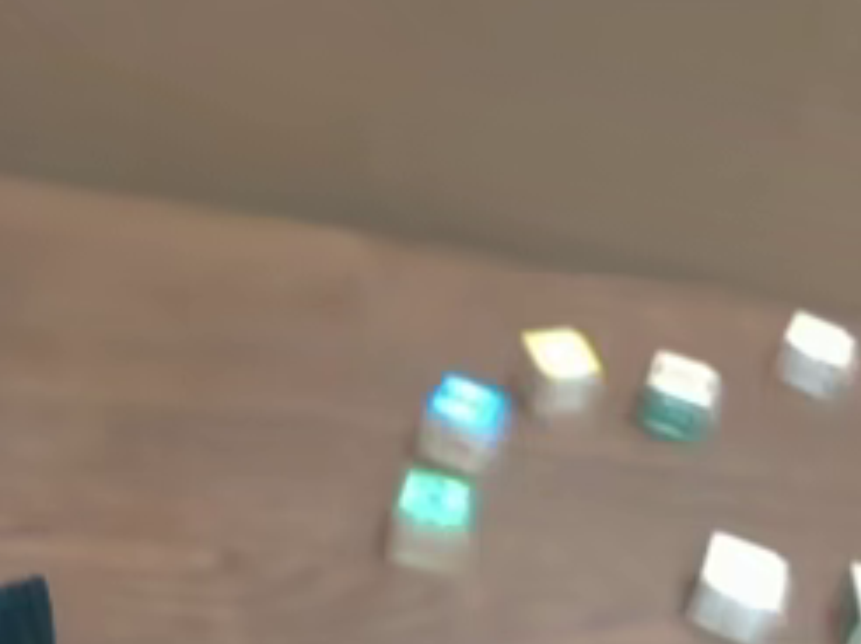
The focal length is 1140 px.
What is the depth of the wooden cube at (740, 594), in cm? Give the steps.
Actual size ≈ 4.2 cm
Edge pixels: (726, 639), (757, 547)
Size in pixels = sqrt((757 - 726)^2 + (639 - 547)^2) = 97 px
Depth = focal length * actual size / size in pixels = 1140 * 4.2 / 97 = 49.4 cm
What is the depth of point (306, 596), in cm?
48.0
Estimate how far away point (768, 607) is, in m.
0.485
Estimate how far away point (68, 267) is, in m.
0.624
